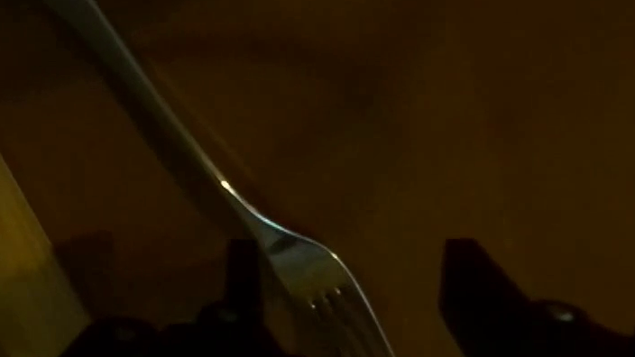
From the camera, how far is point (391, 70)? Use cm. Just the number.
=> 20
From the camera, how far is point (98, 114)? Use cm. Just the number.
=> 21
From the camera, how far is point (556, 66)? Use cm. Just the number.
=> 19
From the camera, how far is point (519, 147)? Use cm. Just the number.
=> 20
From the camera, how far is point (512, 56)? Use cm. Just the number.
=> 19
